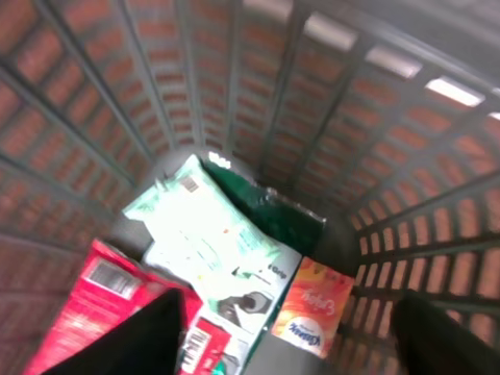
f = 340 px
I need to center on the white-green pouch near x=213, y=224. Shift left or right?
left

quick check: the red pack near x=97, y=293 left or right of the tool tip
left

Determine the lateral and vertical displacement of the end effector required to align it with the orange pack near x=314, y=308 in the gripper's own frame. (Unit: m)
0.03 to the right; 0.16 down

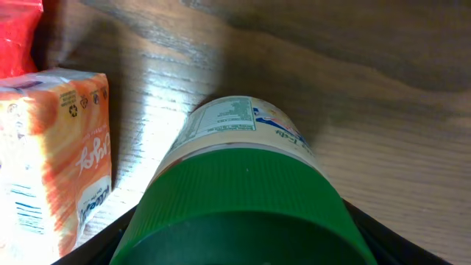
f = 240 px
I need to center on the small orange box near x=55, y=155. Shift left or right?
left

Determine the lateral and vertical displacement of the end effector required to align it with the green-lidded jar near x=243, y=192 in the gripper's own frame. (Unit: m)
0.00 to the right; 0.03 up

